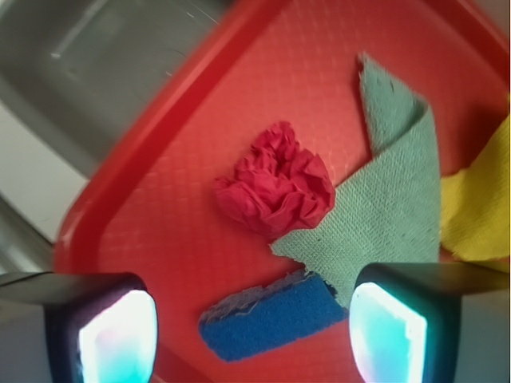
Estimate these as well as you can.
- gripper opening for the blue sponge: 3.3 centimetres
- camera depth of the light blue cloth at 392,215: 15.0 centimetres
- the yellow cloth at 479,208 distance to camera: 14.1 centimetres
